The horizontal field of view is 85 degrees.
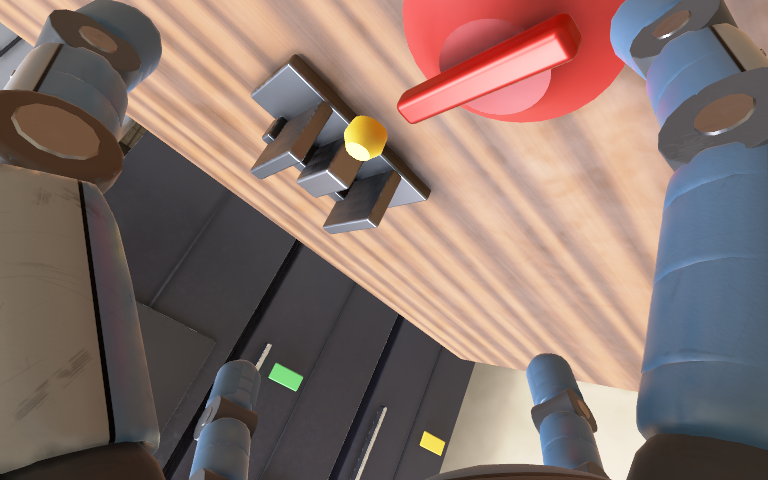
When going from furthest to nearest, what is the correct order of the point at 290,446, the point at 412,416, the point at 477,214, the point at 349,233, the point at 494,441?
the point at 494,441 > the point at 412,416 > the point at 290,446 > the point at 349,233 > the point at 477,214

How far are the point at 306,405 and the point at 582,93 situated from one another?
2.296 metres

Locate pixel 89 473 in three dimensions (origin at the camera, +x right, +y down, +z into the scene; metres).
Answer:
(-0.033, 0.026, 0.048)

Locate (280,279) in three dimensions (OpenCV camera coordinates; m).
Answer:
(-0.550, 0.210, 2.243)

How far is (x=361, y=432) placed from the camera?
96.29 inches

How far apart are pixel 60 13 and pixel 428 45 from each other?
0.158 metres

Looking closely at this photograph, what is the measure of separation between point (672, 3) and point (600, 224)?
290 mm

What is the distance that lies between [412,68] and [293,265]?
2.026m

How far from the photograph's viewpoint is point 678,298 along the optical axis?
60mm

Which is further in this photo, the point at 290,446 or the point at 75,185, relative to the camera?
the point at 290,446

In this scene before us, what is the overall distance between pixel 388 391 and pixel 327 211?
2243 millimetres

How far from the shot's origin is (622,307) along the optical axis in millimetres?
472

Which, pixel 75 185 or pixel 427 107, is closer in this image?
pixel 75 185

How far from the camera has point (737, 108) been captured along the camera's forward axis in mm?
71

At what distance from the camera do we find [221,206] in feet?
6.619

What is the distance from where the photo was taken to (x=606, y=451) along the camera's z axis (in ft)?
9.485

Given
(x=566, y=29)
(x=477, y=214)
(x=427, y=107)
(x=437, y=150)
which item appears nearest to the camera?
(x=566, y=29)

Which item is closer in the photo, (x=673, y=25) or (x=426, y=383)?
(x=673, y=25)

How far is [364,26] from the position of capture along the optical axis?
0.290 meters

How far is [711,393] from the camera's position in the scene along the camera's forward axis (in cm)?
5.0

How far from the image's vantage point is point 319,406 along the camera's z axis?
2.285m

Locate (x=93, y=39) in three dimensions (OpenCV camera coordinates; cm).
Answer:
(-6.8, -4.7, 9.9)

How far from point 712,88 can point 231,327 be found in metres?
2.129
